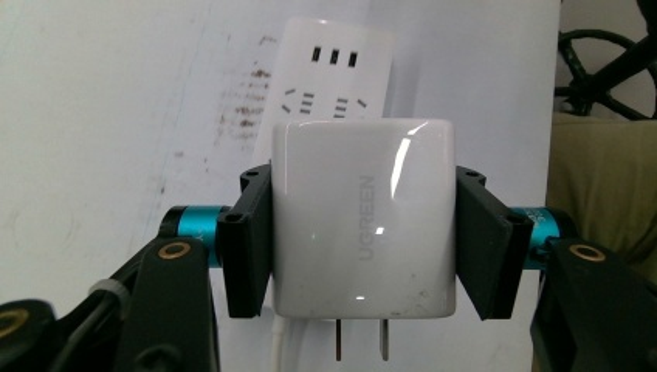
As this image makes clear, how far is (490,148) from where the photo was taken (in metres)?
0.259

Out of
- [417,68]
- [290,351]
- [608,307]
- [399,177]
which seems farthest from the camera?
[417,68]

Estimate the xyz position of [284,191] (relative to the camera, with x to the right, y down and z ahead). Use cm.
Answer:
(-1.1, 0.2, 8.6)

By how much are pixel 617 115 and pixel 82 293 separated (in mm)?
1235

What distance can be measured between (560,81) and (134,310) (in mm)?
1164

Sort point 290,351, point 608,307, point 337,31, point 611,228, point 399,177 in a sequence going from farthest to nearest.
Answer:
point 611,228, point 337,31, point 290,351, point 399,177, point 608,307

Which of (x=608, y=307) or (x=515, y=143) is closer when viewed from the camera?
(x=608, y=307)

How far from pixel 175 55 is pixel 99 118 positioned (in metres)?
0.084

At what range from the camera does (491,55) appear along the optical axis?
277 millimetres

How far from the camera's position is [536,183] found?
0.824 feet

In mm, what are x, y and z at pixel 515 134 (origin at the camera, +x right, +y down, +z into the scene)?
(147, -40, 261)

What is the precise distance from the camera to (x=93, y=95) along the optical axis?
0.948 feet

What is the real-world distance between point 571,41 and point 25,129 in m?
1.232

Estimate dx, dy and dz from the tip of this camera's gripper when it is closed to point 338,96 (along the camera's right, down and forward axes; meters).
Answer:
(-0.002, -0.071, 0.133)

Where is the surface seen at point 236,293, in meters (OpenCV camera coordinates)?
(-0.021, 0.025, 0.077)

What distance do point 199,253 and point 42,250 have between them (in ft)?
0.896

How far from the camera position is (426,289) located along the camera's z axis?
0.275 ft

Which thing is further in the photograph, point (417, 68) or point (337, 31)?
point (417, 68)

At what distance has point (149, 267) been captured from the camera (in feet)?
0.218

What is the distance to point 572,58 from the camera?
2.890 feet

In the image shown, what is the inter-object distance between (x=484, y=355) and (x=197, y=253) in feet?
0.753

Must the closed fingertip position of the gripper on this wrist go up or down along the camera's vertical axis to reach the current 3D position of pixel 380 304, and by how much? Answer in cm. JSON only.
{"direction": "down", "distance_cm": 2.4}

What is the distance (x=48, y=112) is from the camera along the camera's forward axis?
0.943 ft

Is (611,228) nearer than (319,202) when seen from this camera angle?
No

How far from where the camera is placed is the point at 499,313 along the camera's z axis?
2.99 inches

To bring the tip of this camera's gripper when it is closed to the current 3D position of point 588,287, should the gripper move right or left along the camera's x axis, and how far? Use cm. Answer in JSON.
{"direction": "right", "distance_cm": 3.7}

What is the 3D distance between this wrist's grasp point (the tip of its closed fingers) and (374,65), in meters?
0.169
